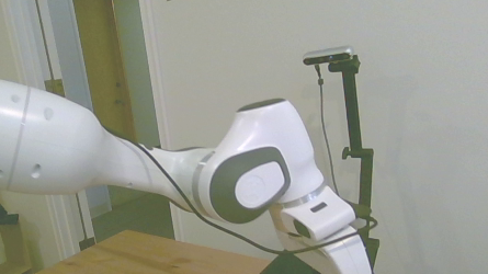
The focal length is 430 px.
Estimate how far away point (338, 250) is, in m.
0.536
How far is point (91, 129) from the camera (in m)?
0.444
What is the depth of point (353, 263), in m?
0.538
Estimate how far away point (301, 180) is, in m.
0.567
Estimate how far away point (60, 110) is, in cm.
42.9
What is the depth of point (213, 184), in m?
0.520
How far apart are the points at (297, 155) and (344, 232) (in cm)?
11.5
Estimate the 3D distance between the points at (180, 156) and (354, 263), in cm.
27.3
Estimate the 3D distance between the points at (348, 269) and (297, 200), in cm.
10.7
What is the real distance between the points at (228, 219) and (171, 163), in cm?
13.2
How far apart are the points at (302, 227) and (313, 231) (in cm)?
2.4
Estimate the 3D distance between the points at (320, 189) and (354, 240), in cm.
8.0
